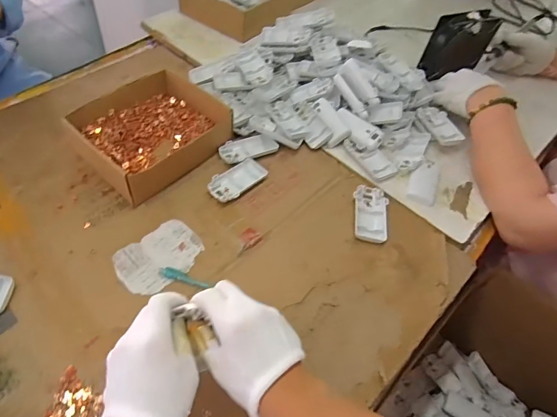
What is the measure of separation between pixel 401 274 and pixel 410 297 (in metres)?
0.033

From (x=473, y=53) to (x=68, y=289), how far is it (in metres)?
0.845

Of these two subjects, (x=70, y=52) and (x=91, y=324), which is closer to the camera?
(x=91, y=324)

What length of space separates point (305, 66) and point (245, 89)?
0.430 feet

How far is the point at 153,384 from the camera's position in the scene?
29.6cm

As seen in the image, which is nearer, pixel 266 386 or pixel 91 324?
pixel 266 386

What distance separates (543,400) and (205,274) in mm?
710

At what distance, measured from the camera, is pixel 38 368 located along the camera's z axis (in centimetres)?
40.1

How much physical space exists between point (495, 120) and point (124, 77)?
662 millimetres

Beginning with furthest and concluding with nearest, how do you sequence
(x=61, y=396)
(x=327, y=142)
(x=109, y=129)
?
(x=327, y=142), (x=109, y=129), (x=61, y=396)

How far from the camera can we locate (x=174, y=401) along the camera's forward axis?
0.985 ft

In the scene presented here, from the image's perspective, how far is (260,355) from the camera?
321mm

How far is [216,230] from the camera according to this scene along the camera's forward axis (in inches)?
21.51

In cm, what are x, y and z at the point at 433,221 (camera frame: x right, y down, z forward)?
(22.5, 2.0, 60.4)

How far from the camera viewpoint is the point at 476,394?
29.97 inches

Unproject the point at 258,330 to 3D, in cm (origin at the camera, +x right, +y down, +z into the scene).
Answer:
(-1.8, 10.4, 32.7)

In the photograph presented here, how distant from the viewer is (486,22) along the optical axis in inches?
30.80

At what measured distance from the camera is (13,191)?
527 millimetres

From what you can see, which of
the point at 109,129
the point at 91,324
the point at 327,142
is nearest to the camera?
the point at 91,324

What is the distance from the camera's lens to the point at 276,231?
559mm

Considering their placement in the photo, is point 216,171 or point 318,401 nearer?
point 318,401

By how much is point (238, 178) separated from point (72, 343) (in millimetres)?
321

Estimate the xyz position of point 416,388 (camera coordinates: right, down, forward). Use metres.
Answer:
(0.251, 0.335, 0.752)
